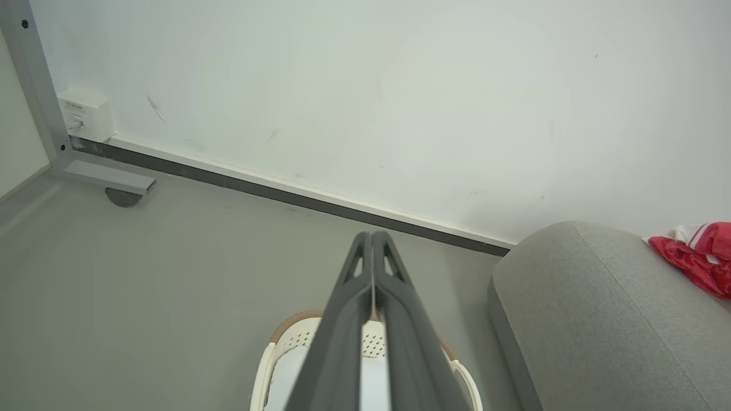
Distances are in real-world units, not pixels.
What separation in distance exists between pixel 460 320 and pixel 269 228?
543 millimetres

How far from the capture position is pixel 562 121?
2.164 ft

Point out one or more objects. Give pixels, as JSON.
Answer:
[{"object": "basket", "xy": [280, 354]}]

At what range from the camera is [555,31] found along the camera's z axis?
0.536m

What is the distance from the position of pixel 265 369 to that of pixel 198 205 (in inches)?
20.27

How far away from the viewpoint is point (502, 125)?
26.20 inches

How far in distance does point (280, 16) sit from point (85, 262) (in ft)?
1.949

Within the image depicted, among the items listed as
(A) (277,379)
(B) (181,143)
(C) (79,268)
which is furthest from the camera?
(B) (181,143)

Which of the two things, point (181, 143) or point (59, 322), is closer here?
point (59, 322)

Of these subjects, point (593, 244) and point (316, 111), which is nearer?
point (593, 244)

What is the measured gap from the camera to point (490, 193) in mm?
797

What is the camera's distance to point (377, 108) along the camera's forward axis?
0.636 m

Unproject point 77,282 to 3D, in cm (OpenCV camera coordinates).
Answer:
(-51.1, 11.5, 47.2)

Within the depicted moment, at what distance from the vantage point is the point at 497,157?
721 mm

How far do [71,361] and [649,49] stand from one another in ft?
3.966

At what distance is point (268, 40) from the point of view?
54.4cm

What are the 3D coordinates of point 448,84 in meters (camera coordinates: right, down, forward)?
(0.184, -0.291, 0.604)

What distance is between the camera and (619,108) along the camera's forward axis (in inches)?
25.04
